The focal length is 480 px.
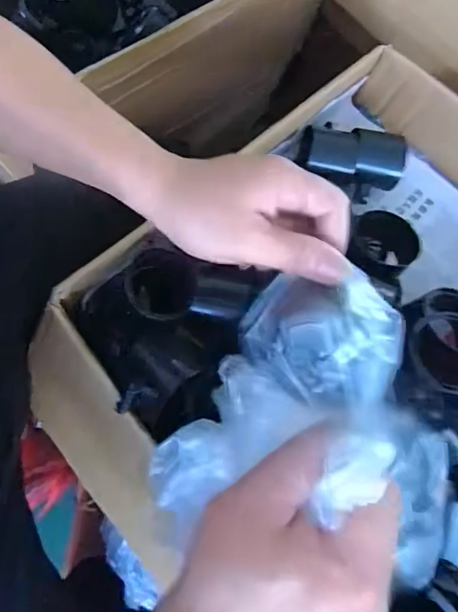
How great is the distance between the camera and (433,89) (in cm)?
50.4

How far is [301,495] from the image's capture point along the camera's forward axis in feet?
0.867

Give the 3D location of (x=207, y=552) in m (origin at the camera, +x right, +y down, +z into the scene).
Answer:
(-0.015, 0.107, 0.270)

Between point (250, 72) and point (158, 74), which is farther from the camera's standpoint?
point (250, 72)

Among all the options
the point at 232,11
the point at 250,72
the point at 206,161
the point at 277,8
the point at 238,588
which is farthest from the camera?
the point at 250,72

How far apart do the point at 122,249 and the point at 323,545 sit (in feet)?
0.796

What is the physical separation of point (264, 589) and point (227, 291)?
0.740ft

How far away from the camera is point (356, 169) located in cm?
50.7

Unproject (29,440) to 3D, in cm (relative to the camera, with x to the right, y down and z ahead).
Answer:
(-24.8, 15.2, 62.4)

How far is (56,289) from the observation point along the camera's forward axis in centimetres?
38.1

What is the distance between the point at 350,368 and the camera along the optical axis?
28.1 centimetres

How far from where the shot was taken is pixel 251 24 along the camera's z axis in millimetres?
549

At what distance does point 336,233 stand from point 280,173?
1.98 inches

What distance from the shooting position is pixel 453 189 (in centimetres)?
56.8

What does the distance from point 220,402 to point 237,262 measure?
0.312ft

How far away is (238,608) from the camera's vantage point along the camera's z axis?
0.260m

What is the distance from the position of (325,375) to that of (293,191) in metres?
0.101

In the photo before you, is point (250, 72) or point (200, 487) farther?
point (250, 72)

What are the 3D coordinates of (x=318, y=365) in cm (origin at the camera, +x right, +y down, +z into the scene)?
(4.5, 2.5, 29.7)

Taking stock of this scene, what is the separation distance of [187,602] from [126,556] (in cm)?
32.4

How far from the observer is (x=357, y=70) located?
1.564 ft

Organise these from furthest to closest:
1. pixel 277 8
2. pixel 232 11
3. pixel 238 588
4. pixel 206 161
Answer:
pixel 277 8
pixel 232 11
pixel 206 161
pixel 238 588
